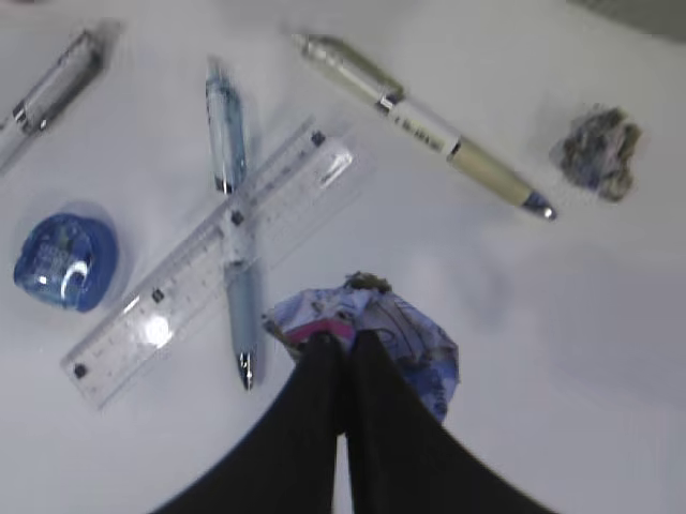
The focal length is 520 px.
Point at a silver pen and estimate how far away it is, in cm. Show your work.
Pixel: (327, 53)
Edges: (301, 33), (552, 219)
Apparent size = sqrt((552 - 301)**2 + (219 - 33)**2) = 312 px
Actual size ~ 14.5 cm
Distance from the camera = focal length * actual size / apparent size = 520 * 14.5 / 312 = 24.2 cm
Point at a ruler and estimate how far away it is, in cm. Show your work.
Pixel: (315, 174)
Edges: (81, 393), (350, 140)
Apparent size = sqrt((350 - 81)**2 + (393 - 140)**2) = 369 px
Actual size ~ 17.0 cm
Distance from the camera = focal length * actual size / apparent size = 520 * 17.0 / 369 = 24.0 cm
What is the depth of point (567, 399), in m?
0.24
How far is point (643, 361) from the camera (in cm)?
23.6
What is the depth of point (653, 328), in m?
0.24
